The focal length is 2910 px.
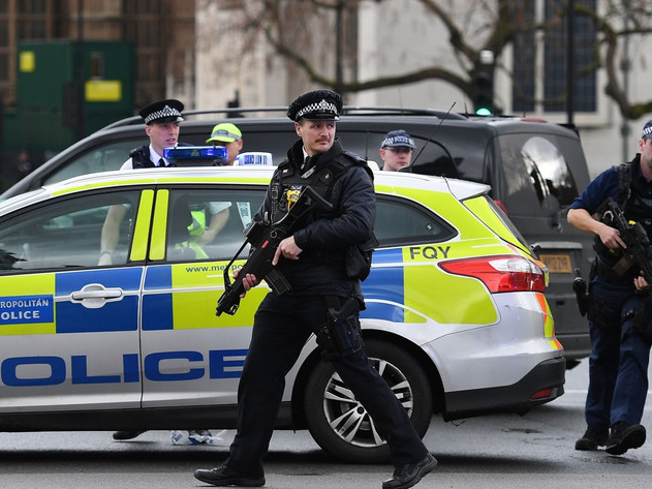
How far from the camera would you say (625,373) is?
15787mm

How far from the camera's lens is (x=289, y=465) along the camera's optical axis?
15406 mm

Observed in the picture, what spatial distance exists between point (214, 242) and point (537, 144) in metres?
5.51

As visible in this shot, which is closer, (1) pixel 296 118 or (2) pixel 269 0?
(1) pixel 296 118

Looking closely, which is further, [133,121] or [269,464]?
[133,121]

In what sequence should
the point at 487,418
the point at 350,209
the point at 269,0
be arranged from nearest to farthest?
the point at 350,209
the point at 487,418
the point at 269,0

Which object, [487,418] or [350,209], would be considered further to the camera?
[487,418]

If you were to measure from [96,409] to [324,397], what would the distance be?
1.17 metres

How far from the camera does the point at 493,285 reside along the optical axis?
14975mm

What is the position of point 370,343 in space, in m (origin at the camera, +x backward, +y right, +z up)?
(-14.96, 0.23, -0.51)

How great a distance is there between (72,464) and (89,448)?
1485 millimetres

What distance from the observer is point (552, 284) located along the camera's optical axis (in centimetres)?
1990

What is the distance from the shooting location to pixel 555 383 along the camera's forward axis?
15272 millimetres

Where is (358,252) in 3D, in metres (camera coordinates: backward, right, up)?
(-13.16, 0.14, -0.04)

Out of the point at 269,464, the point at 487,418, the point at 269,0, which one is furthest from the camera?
the point at 269,0

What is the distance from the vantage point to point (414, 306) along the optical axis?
14921 mm

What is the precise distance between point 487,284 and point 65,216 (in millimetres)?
2218

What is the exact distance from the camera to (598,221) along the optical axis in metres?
16.0

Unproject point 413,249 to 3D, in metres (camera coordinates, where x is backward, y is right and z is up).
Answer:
(-15.15, 0.46, -0.03)

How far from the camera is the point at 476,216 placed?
1534cm

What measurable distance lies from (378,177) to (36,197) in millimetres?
1820

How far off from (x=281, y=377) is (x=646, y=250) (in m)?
2.84

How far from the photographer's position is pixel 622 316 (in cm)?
1606
